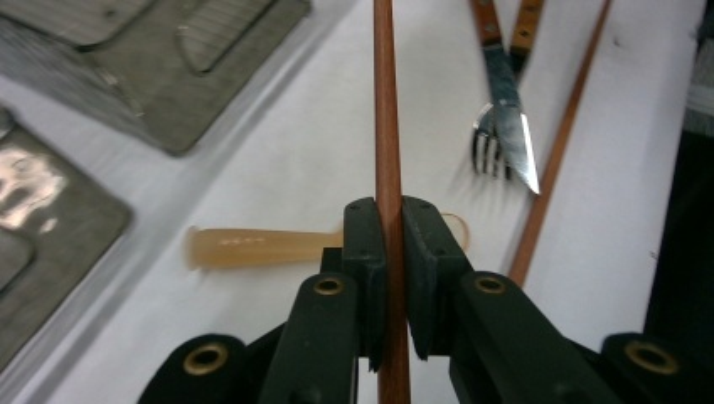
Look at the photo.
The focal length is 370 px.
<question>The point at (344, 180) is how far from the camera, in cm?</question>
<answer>Looking through the camera, the point at (344, 180) is about 19.6 cm away.</answer>
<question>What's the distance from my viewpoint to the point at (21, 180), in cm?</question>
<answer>The point at (21, 180) sits 13.0 cm from the camera.</answer>
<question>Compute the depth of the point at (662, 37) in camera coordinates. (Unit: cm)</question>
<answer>The camera is separated from the point at (662, 37) by 23.8 cm.</answer>
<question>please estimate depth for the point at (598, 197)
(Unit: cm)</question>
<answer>From where the picture was taken, the point at (598, 197) is about 18.6 cm away.</answer>
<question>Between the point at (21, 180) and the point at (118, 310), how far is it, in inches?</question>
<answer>The point at (21, 180) lies at a distance from the point at (118, 310) of about 2.8 in.</answer>
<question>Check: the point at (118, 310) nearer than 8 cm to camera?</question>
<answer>no</answer>
